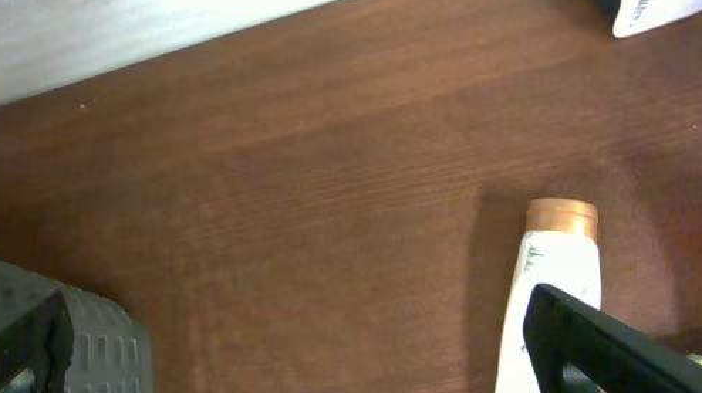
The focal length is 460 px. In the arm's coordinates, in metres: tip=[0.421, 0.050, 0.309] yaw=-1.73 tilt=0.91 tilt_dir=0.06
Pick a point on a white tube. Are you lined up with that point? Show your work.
White tube: pixel (560, 254)
Spot straight below the gripper: (401, 347)
Error right in the image: about 0.121 m
Error up in the image: about 0.061 m
Image right, in the arm's axes = (cos(yaw), sin(yaw)) = (cos(-1.73), sin(-1.73)) = (-0.159, -0.987)
Image up, in the arm's axes = (-sin(yaw), cos(yaw)) = (0.987, -0.159)
Move = error right * image right + error up * image up = 0.121 * (-0.159, -0.987) + 0.061 * (0.987, -0.159) = (0.041, -0.129) m
New position = tip + move = (0.421, 0.050) + (0.041, -0.129) = (0.462, -0.079) m
Distance to move = sqrt(0.041^2 + (-0.129)^2) = 0.135 m
Lined up (within 0.02 m)? 0.135 >= 0.02, so no
